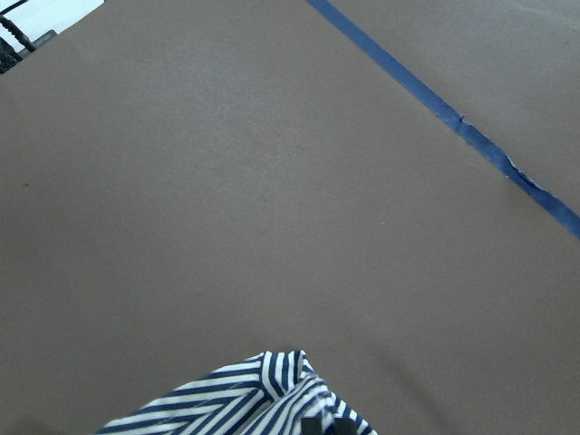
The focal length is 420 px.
| nearer the camera, point (x=232, y=335) or point (x=129, y=45) | point (x=232, y=335) |
| direct distance point (x=114, y=270)–point (x=419, y=273) | 167 mm |
| depth to point (x=114, y=270) | 235 mm |
| distance between point (x=232, y=335) and point (x=284, y=108) | 137 mm |
| point (x=284, y=108) or point (x=419, y=273) nearer camera | point (x=419, y=273) |
| point (x=464, y=134) depth (from camera) | 244 mm |
